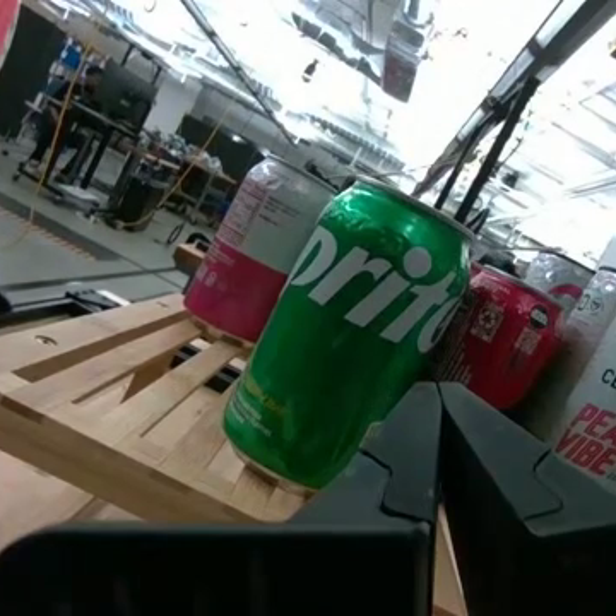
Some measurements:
### In Hebrew reading order, which of the green can located at (377,281) or the pink can located at (281,197) would be read first?
the green can

### Stretching a string straight from the camera to each, which of the green can located at (377,281) or the silver can located at (560,276) needs less string?
the green can

### If this photo were flipped left-to-right, would the green can located at (377,281) be to the right or left of the silver can located at (560,276)?
right

